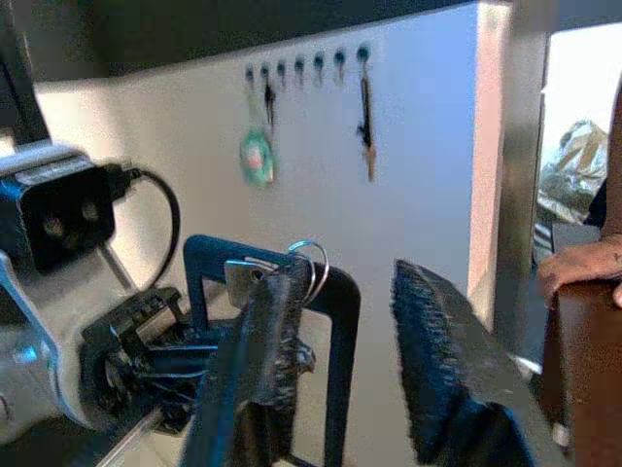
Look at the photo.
Q1. Where in the image can you see a green tag? If it isn't there, say "n/a".
A1. (259, 157)

